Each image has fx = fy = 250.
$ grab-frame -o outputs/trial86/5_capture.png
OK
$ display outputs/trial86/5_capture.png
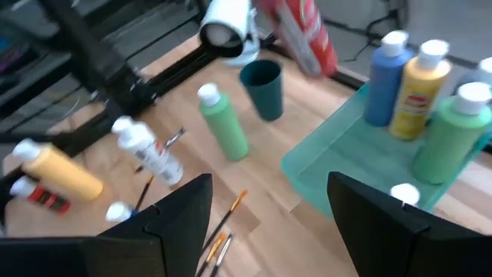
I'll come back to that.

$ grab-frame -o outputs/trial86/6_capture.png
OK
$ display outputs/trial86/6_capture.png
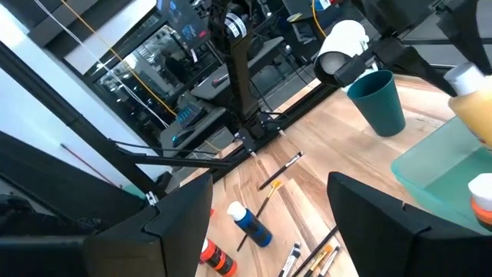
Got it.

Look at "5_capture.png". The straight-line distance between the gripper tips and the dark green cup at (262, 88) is 34 cm.
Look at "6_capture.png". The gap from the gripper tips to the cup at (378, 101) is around 39 cm.
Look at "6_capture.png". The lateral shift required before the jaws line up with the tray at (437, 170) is 25 cm right.
